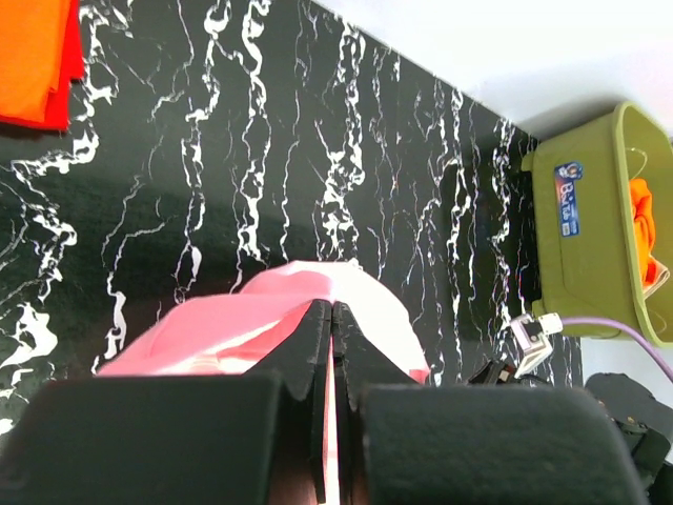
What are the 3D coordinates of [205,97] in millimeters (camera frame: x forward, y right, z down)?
(395, -128, -154)

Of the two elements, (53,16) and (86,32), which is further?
(86,32)

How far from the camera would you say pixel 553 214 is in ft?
2.220

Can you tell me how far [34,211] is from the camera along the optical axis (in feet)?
0.992

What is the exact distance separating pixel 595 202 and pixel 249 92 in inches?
20.78

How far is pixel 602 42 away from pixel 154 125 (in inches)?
22.27

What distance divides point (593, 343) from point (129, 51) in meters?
0.908

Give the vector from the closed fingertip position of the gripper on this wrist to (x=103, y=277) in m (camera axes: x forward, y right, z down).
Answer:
(0.175, -0.185, -0.003)

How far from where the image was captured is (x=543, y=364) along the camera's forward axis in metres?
0.702

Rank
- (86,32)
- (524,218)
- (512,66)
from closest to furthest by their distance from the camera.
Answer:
(86,32), (512,66), (524,218)

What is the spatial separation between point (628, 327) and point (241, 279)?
21.32 inches

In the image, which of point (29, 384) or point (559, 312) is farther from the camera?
point (559, 312)

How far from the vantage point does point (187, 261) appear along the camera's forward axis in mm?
366

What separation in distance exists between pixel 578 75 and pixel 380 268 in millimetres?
430

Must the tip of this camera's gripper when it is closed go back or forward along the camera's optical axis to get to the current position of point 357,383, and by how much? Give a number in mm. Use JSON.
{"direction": "back", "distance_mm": 75}

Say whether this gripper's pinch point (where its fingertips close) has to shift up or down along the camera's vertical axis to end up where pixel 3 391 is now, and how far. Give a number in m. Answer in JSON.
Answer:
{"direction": "down", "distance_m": 0.074}

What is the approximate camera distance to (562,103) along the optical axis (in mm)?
677

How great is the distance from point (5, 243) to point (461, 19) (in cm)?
53.6

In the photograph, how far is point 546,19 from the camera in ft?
1.652

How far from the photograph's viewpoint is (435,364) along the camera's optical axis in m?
0.542

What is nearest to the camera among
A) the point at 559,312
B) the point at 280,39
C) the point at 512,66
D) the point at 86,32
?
the point at 86,32

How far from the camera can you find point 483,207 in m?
0.654

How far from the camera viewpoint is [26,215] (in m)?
0.299

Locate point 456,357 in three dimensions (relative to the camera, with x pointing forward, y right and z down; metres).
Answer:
(0.569, 0.165, 0.140)

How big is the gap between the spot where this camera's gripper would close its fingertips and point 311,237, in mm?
304

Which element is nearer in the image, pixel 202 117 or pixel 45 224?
pixel 45 224

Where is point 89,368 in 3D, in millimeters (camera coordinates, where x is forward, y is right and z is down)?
(311, -190, 86)
